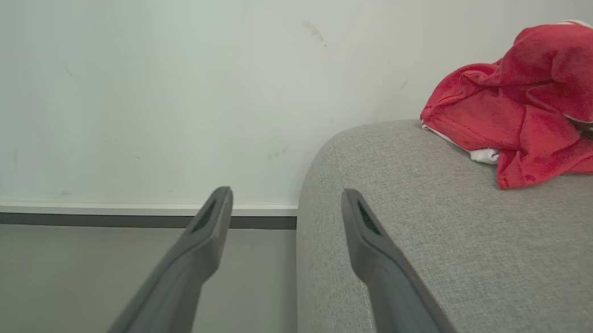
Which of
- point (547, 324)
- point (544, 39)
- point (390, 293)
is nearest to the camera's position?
point (390, 293)

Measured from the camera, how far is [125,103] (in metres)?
0.481

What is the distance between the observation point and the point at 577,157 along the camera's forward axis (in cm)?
21.3

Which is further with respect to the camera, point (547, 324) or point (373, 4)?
point (373, 4)

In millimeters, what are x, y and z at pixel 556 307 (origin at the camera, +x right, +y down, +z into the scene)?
(136, 73, 145)

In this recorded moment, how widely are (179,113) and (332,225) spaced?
1.219 feet

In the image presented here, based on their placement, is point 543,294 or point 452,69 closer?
point 543,294

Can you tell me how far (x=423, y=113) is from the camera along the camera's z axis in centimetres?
32.2

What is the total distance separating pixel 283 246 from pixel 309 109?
0.294 metres

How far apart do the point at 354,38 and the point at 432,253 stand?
0.355 m

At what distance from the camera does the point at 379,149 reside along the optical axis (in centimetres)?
30.2

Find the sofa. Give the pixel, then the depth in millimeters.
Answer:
(439,270), 178 millimeters

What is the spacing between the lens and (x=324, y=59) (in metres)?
0.449

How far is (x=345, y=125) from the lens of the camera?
1.699 feet

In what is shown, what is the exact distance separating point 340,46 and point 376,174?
261mm

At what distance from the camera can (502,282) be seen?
6.39 inches

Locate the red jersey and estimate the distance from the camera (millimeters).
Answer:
[541,100], 227 millimeters

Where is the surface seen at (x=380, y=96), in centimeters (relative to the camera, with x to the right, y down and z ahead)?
(14.5, -12.3, 48.7)

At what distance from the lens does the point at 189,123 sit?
0.508 m
